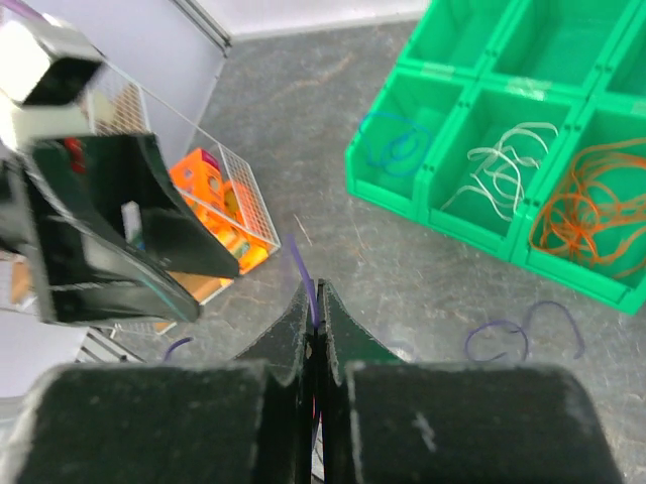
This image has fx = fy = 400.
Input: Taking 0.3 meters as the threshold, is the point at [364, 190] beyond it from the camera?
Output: Yes.
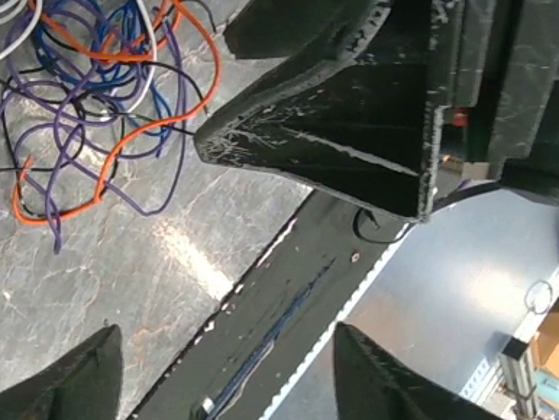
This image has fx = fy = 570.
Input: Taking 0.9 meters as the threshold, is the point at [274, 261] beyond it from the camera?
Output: No.
